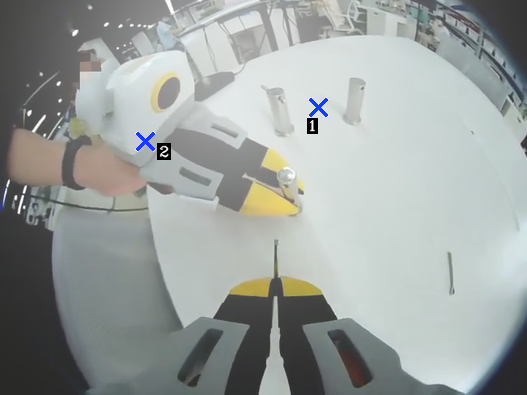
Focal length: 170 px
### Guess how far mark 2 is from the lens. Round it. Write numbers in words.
Nine centimetres.

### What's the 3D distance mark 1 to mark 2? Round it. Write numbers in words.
Twenty-two centimetres.

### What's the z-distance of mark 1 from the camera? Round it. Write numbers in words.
Twenty-two centimetres.

